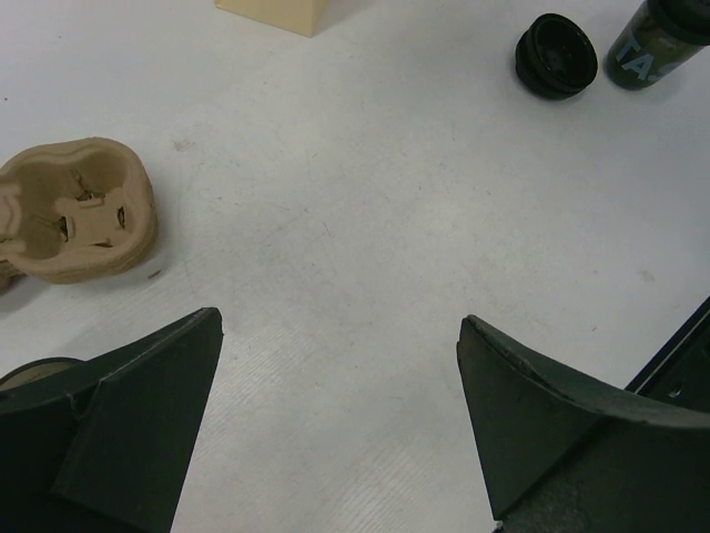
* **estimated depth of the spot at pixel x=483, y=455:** 0.120 m
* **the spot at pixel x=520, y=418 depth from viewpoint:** 0.093 m
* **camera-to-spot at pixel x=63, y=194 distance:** 0.359 m
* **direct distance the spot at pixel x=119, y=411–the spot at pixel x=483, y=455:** 0.093 m
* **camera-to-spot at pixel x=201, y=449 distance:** 0.345 m
